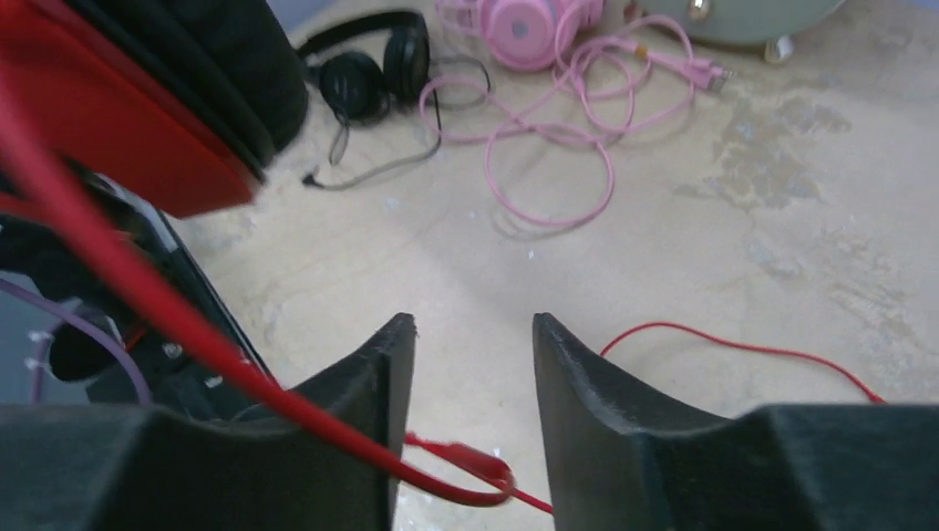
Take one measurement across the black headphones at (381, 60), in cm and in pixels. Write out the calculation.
Physical size ~ 12.6 cm
Opposite edges: (318, 87), (427, 41)
Size in the image = sqrt((427 - 318)**2 + (87 - 41)**2) = 118 px
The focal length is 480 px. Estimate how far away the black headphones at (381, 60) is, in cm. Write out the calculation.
Distance from the camera = focal length * physical size / size in the image = 480 * 12.6 / 118 = 51.3 cm
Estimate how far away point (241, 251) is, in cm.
47.9
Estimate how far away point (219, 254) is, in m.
0.482
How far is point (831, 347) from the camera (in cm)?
34.6
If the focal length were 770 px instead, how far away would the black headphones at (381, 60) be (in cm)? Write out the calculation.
Distance from the camera = focal length * physical size / size in the image = 770 * 12.6 / 118 = 82.2 cm
